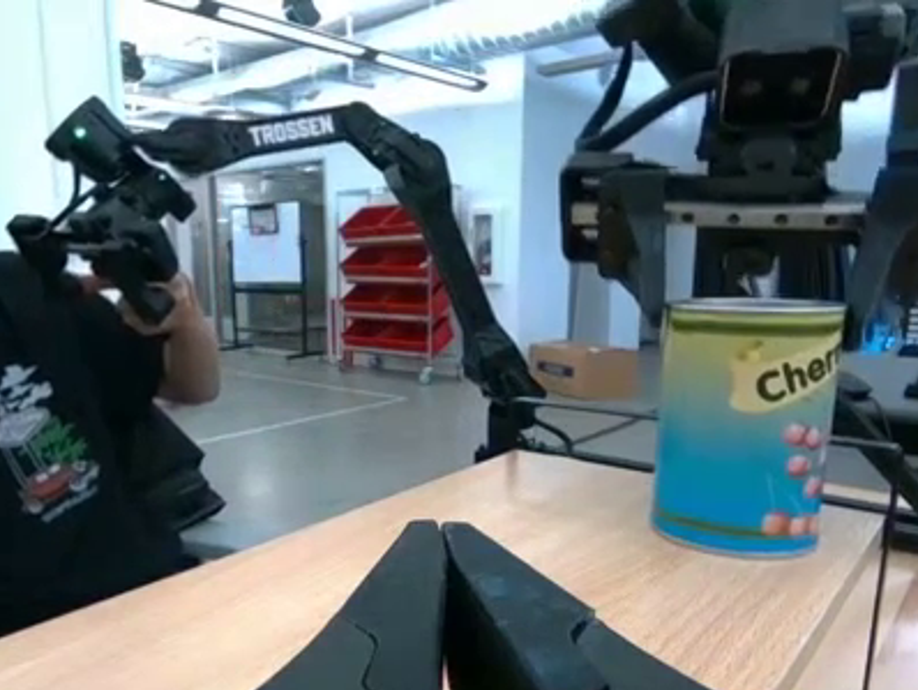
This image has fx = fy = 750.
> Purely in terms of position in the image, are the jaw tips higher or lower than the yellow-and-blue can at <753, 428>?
Lower.
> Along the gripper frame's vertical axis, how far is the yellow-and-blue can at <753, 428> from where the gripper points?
0.045 m down.
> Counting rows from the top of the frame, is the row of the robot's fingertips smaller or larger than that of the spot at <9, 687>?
Smaller.
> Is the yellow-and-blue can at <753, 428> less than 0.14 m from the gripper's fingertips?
No.
